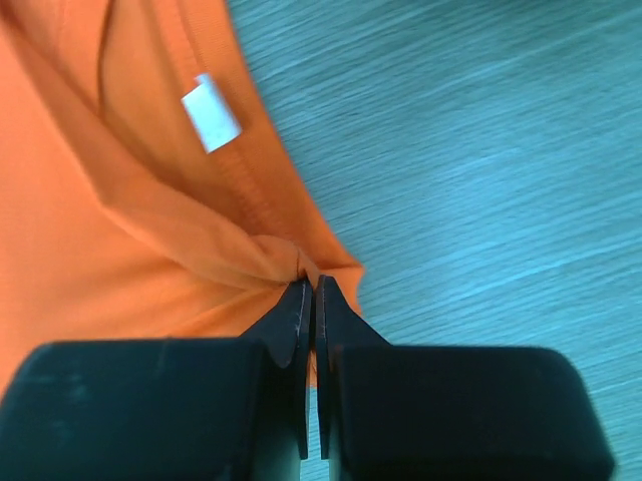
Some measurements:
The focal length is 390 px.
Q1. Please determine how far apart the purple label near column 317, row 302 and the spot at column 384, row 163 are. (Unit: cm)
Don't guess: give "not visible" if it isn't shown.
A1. not visible

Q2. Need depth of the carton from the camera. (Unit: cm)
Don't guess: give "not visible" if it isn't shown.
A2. not visible

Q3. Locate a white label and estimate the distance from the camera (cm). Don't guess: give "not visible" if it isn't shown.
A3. column 212, row 111, 16.6 cm

